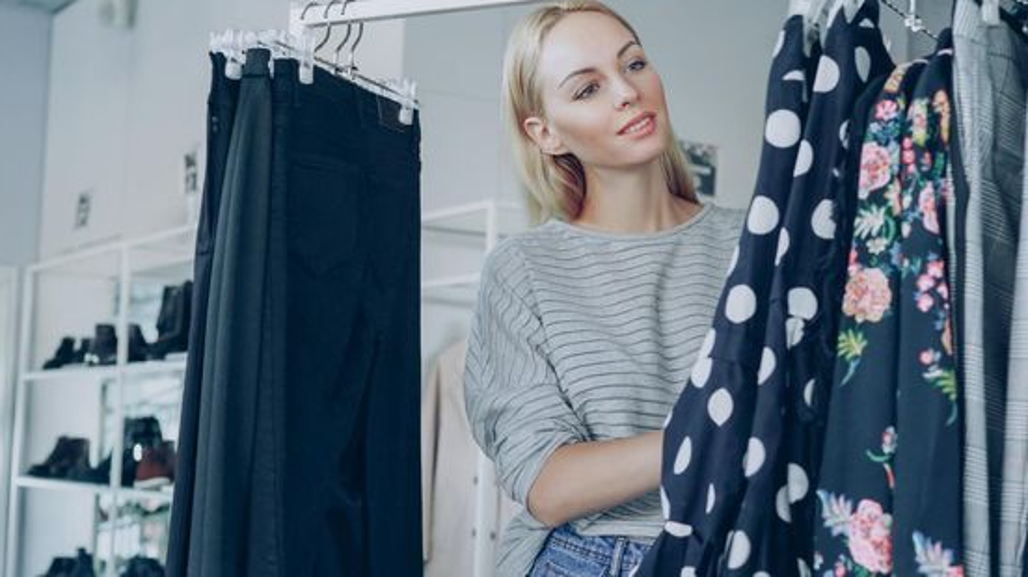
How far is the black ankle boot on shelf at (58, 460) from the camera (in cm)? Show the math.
Endpoints: (27, 468), (90, 468)
Actual size: about 28.2 cm
Apparent size = 90 - 27 = 63 px
Focal length: about 1470 px
Distance = focal length * actual size / apparent size = 1470 * 28.2 / 63 = 658.0 cm
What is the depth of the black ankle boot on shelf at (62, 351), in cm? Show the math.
Endpoints: (45, 360), (79, 360)
Actual size: about 15.6 cm
Apparent size = 79 - 45 = 34 px
Distance = focal length * actual size / apparent size = 1470 * 15.6 / 34 = 674.5 cm
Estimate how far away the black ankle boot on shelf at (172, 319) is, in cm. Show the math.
Endpoints: (175, 284), (165, 357)
Actual size: about 28.1 cm
Apparent size = sqrt((175 - 165)^2 + (357 - 284)^2) = 74 px
Distance = focal length * actual size / apparent size = 1470 * 28.1 / 74 = 558.2 cm
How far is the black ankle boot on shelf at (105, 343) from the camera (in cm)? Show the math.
Endpoints: (105, 322), (102, 365)
Actual size: about 18.0 cm
Apparent size = sqrt((105 - 102)^2 + (365 - 322)^2) = 43 px
Distance = focal length * actual size / apparent size = 1470 * 18.0 / 43 = 615.3 cm
